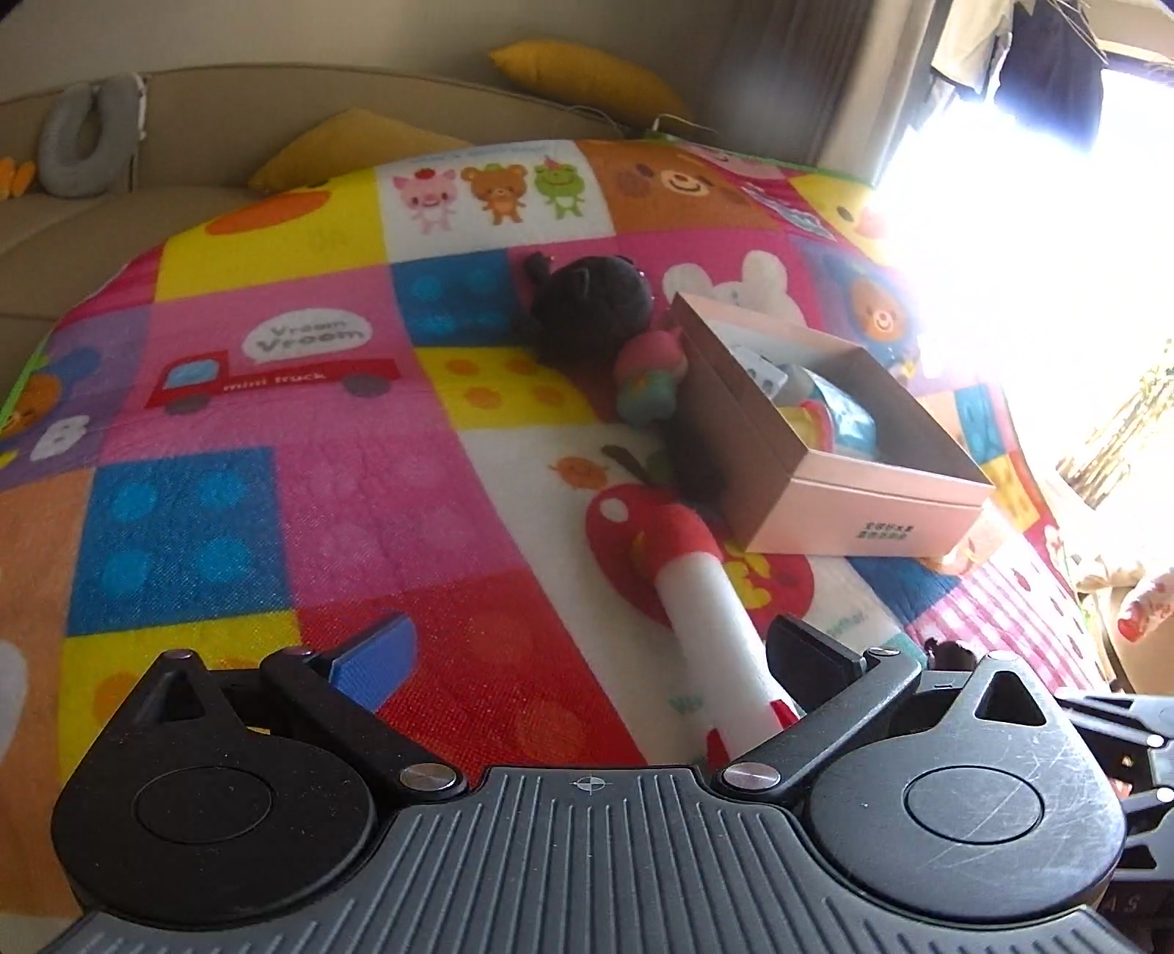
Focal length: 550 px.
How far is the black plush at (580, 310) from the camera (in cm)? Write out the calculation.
Real span ≈ 8.2 cm
Endpoints: (530, 308), (651, 314)
Apparent span = √((651 − 530)² + (314 − 308)²) = 121 px
Depth = focal length × real span ÷ apparent span = 550 × 8.2 ÷ 121 = 37.3 cm
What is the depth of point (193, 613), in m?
0.154
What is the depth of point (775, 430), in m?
0.264
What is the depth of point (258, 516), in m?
0.198
